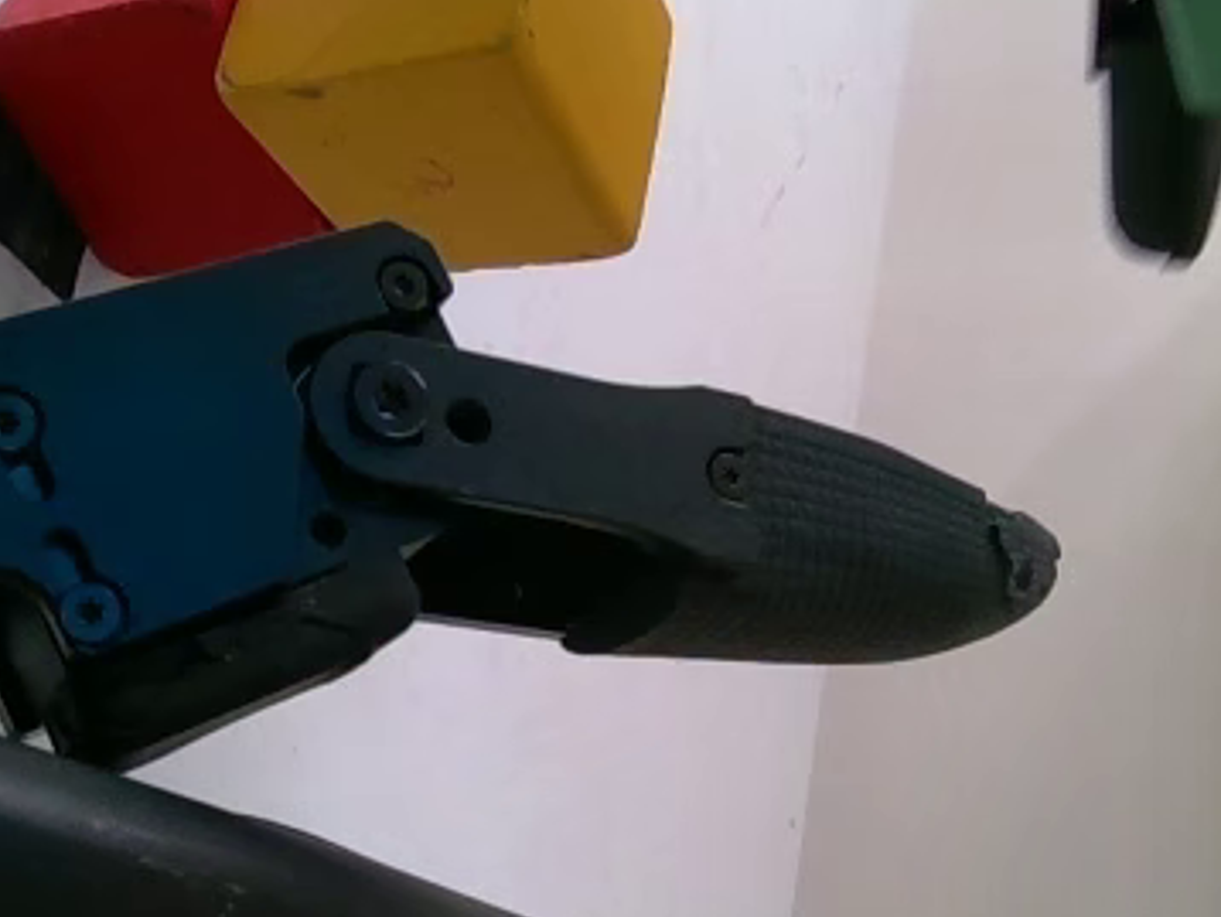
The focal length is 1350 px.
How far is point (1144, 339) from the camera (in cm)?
77.9
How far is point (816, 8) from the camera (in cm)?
67.6
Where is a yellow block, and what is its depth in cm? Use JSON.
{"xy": [448, 39], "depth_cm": 17.2}
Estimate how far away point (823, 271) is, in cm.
70.2
